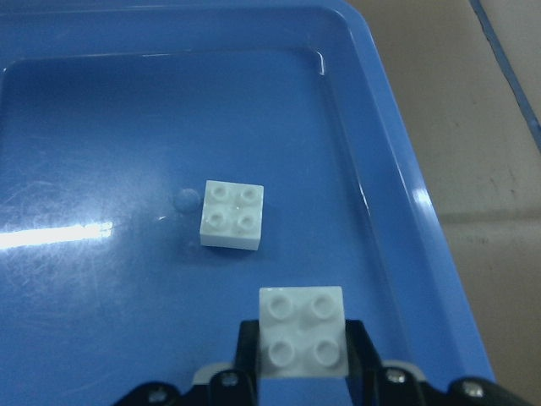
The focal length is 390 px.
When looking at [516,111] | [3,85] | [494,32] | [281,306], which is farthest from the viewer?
[494,32]

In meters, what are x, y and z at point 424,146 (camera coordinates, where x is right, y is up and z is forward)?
(0.102, 0.037, 0.267)

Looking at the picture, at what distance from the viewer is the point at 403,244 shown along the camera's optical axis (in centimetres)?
21.4

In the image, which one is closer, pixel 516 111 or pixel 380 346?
pixel 380 346

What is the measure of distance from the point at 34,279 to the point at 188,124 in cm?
12.4

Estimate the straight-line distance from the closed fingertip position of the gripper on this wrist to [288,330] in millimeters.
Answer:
23

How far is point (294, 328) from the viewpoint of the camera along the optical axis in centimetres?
14.2

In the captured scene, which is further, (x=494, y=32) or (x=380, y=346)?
(x=494, y=32)

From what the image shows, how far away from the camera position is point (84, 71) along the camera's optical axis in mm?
260

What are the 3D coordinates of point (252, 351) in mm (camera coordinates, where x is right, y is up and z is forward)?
(-7, -49, 126)

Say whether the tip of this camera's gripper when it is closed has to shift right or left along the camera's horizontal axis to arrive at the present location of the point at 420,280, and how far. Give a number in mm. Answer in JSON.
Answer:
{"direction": "right", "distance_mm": 64}

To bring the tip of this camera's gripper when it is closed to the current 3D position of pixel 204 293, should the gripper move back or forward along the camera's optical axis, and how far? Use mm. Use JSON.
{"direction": "forward", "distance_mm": 49}

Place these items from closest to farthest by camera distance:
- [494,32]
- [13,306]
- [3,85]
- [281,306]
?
[281,306], [13,306], [3,85], [494,32]

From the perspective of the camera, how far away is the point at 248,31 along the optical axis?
10.81 inches

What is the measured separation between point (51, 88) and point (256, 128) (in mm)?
134

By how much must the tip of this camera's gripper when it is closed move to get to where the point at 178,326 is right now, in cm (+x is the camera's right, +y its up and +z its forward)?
(-6.0, -0.5, 4.1)

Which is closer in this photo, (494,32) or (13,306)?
(13,306)

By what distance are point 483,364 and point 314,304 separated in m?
0.10

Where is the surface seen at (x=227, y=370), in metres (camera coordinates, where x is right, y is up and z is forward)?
(-0.014, -0.050, 0.115)

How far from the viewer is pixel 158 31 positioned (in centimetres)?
26.2

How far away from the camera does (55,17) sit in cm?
24.2

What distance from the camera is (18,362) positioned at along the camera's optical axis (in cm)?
18.5

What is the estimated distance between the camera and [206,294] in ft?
0.68

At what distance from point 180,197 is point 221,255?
0.04 meters

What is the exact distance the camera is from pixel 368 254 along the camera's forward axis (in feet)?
0.75

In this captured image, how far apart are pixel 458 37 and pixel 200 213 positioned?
10.01 inches

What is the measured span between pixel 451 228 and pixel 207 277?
0.499ft
